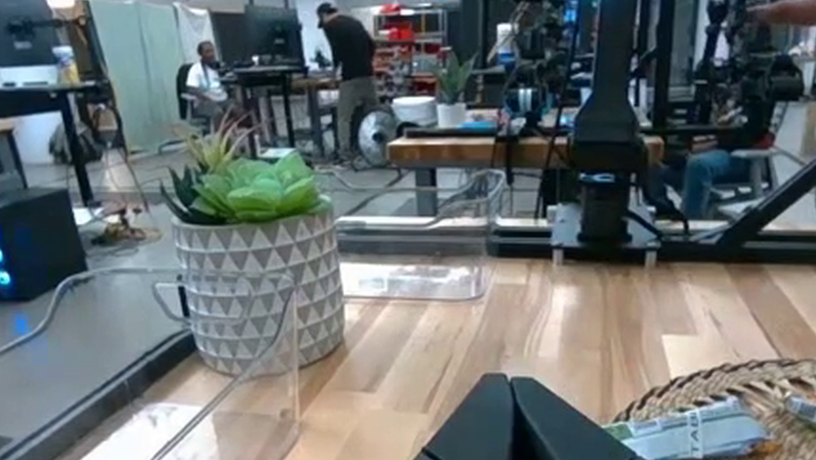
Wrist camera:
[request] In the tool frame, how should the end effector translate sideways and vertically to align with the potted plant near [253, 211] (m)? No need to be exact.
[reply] left 0.17 metres and down 0.04 metres
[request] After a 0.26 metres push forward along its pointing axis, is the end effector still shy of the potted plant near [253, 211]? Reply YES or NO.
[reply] YES
